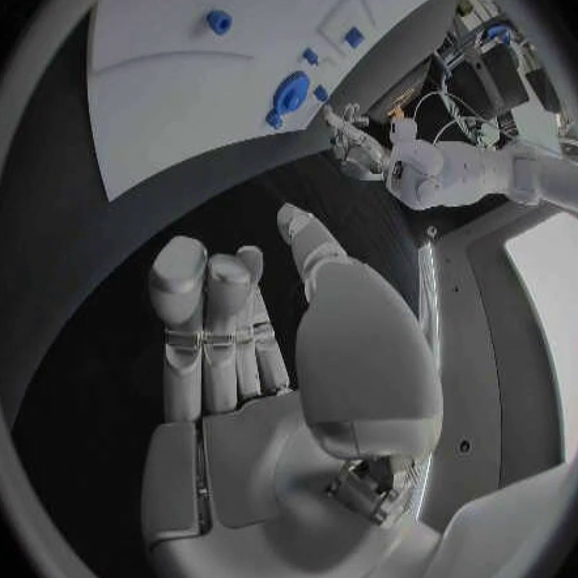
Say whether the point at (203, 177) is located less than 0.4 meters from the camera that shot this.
Yep
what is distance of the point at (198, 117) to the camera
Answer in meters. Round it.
0.13 meters
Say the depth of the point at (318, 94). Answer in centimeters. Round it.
23 centimeters
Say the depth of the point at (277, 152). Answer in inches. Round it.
15 inches
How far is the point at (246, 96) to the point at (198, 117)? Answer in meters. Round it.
0.06 meters
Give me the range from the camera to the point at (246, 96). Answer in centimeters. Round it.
16 centimeters
